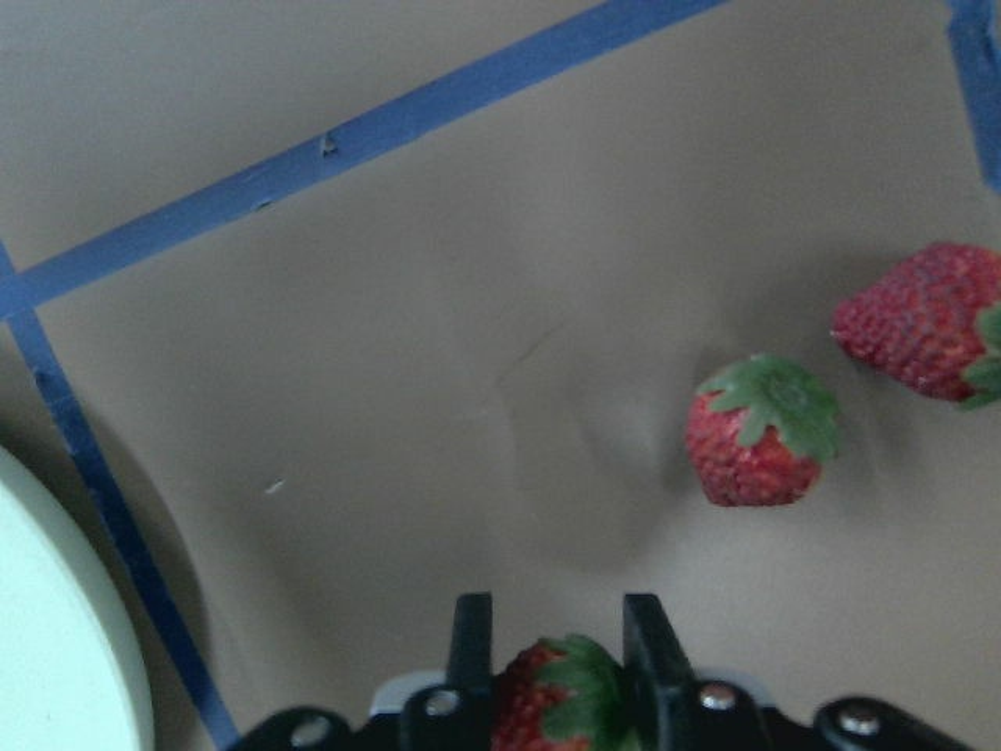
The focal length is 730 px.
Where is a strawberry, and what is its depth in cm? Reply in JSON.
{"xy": [926, 324], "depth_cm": 13.6}
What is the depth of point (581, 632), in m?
0.191
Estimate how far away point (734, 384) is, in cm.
14.9
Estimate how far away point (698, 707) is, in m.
0.110
